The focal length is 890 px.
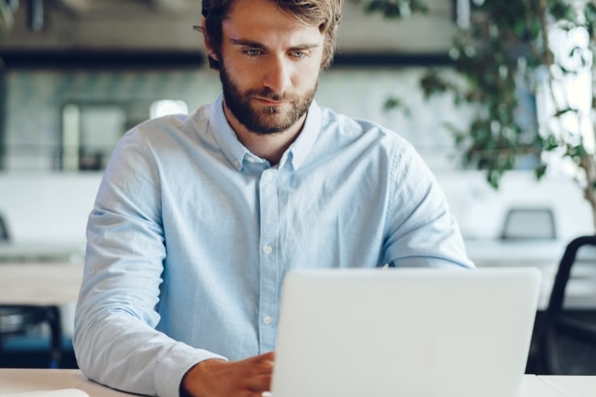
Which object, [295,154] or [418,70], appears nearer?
[295,154]

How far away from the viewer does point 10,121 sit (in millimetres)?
13131

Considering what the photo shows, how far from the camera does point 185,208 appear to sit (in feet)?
5.25

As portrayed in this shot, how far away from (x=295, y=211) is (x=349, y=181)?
4.8 inches

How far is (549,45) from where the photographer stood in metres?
3.51

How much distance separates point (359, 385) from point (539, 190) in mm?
8370

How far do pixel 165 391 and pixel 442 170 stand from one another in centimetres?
788

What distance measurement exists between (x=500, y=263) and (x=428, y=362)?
8.96ft

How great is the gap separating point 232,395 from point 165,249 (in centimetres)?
55

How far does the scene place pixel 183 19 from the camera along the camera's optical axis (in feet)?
42.3

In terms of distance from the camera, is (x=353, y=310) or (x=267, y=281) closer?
(x=353, y=310)

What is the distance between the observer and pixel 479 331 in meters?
0.98

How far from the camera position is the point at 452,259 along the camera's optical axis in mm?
1547

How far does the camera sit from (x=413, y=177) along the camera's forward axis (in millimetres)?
1680

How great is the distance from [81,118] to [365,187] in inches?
476

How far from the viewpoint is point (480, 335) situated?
977 mm

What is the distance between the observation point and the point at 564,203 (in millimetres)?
8901

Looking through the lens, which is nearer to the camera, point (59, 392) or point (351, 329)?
point (351, 329)

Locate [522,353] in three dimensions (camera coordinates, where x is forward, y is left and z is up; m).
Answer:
(1.00, -0.25, -0.17)

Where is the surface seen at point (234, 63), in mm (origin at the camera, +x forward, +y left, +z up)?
(1557, 110, 236)

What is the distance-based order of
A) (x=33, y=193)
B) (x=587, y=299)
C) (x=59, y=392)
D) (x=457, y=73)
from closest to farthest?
1. (x=59, y=392)
2. (x=587, y=299)
3. (x=457, y=73)
4. (x=33, y=193)

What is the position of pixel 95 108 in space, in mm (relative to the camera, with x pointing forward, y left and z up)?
(13199, 3008, 1338)

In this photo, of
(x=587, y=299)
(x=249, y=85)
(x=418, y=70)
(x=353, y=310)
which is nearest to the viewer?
(x=353, y=310)
